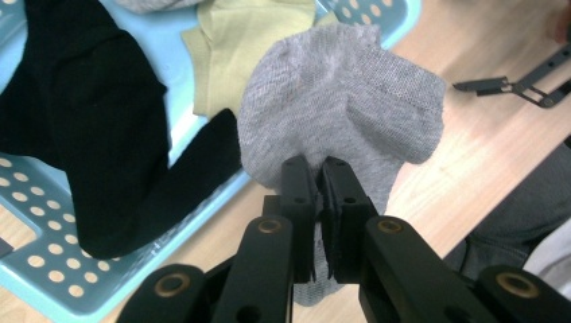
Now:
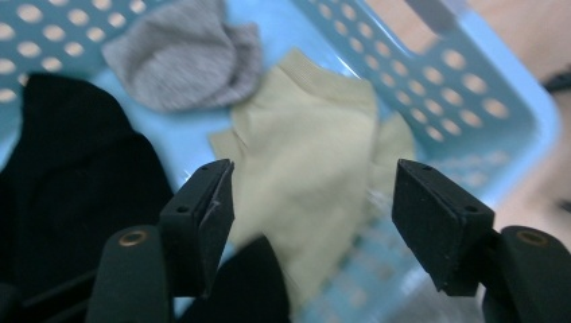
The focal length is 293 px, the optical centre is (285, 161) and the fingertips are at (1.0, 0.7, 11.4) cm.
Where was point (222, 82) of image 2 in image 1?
out of view
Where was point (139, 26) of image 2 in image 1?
out of view
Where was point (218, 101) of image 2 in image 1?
[185, 2]
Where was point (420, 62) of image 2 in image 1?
out of view
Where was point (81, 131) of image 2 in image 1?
[78, 29]
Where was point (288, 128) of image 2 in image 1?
[243, 25]
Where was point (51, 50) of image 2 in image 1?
out of view
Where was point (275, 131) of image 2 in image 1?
[233, 27]
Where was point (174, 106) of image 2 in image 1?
[150, 8]
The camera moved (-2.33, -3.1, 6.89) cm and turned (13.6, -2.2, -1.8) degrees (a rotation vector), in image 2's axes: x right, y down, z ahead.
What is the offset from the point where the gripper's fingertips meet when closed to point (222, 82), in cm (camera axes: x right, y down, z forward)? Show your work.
In image 1: out of view, so can't triangulate
Depth by eye ≈ 17.2 cm
Right of the camera = (x - centre x) · depth / focal length = (222 - 285) · 17.2 / 293 = -3.7 cm
Down from the camera = (y - centre y) · depth / focal length = (82 - 161) · 17.2 / 293 = -4.6 cm
From the fingertips = (right, down, depth) - fingertips = (-3.7, -4.6, 17.2) - (1.0, 0.7, 11.4) = (-4.7, -5.3, 5.8) cm
Would closing now pinch that exact spot? no
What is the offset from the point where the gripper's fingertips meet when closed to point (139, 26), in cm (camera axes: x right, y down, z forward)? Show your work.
In image 1: out of view, so can't triangulate
Depth by eye ≈ 16.9 cm
Right of the camera = (x - centre x) · depth / focal length = (139 - 285) · 16.9 / 293 = -8.4 cm
Down from the camera = (y - centre y) · depth / focal length = (26 - 161) · 16.9 / 293 = -7.8 cm
From the fingertips = (right, down, depth) - fingertips = (-8.4, -7.8, 16.9) - (1.0, 0.7, 11.4) = (-9.4, -8.5, 5.5) cm
Would closing now pinch that exact spot? no
